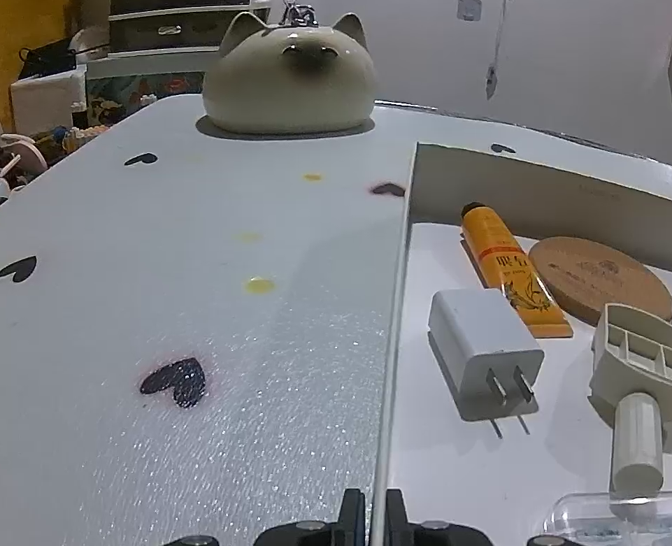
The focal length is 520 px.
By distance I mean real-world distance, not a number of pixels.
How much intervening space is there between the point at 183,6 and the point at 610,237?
99.1 cm

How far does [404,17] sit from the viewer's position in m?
1.148

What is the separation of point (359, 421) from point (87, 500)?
0.107 metres

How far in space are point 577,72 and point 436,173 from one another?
104.3cm

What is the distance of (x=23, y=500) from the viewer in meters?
0.151

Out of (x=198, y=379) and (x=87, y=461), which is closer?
(x=87, y=461)

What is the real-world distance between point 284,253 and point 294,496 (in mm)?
162

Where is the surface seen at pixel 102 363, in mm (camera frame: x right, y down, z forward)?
(-105, 36, 215)

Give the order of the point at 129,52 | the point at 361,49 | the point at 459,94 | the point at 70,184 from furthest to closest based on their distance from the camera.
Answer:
the point at 459,94, the point at 129,52, the point at 361,49, the point at 70,184

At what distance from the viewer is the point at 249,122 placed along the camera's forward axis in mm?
483

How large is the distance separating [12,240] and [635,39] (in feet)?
4.338

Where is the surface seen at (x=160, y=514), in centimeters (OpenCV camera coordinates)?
(-6.0, 7.8, 15.3)

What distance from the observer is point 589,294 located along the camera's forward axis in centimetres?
26.6

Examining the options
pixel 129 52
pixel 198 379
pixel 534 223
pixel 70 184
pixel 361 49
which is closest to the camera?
pixel 198 379

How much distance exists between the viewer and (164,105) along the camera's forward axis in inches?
23.48

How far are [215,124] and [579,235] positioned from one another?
0.360 meters

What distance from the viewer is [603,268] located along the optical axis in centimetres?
29.4

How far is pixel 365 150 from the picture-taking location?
46.7 centimetres

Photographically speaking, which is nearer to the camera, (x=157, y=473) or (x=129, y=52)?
(x=157, y=473)

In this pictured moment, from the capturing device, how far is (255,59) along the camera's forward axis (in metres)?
0.457

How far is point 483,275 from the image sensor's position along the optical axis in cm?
27.7

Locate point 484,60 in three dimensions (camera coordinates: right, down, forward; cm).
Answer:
(34.5, -53.2, 116.5)

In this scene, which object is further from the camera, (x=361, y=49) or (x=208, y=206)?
(x=361, y=49)
